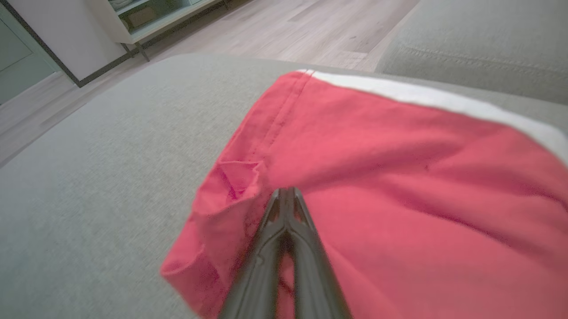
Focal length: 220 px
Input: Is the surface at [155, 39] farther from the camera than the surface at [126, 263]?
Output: yep
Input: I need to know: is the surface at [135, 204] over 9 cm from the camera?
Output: yep
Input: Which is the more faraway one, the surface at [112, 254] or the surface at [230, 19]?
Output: the surface at [230, 19]
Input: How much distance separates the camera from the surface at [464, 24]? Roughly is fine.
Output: 31 cm
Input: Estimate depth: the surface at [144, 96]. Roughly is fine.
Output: 32 cm
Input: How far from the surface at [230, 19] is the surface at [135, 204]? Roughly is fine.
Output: 214 cm
